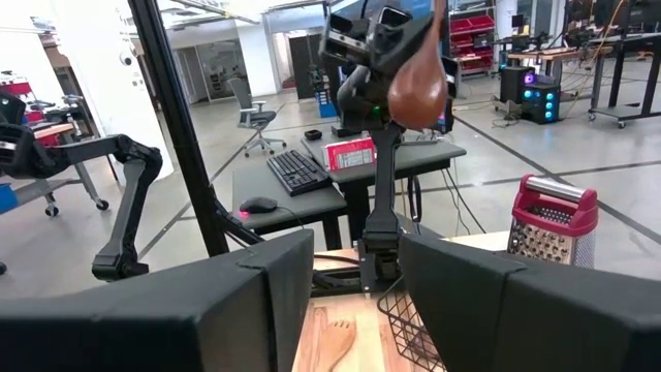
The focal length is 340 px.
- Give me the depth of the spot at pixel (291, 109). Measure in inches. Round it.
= 214
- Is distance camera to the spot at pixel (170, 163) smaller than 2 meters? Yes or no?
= no
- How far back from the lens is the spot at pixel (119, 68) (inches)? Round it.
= 144
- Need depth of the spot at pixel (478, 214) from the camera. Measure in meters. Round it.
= 2.76
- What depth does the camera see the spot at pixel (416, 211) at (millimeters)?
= 1645
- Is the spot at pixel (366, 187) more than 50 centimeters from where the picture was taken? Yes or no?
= yes
